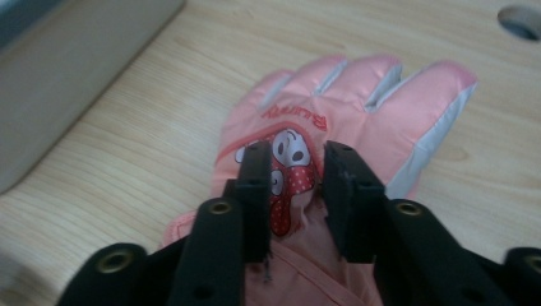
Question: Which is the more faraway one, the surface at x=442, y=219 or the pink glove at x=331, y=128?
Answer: The surface at x=442, y=219 is deeper.

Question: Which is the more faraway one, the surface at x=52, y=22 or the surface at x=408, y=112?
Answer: The surface at x=52, y=22 is deeper.

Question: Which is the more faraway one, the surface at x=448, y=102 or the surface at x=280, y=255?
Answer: The surface at x=448, y=102 is deeper.

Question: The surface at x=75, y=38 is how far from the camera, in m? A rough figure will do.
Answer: That's 0.18 m.

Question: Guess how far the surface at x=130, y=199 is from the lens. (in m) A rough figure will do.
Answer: 0.19 m or so.

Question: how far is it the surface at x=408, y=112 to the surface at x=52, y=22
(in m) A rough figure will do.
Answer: Roughly 0.20 m in a straight line.

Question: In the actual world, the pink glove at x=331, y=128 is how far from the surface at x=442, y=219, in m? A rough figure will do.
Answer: It's about 0.11 m.

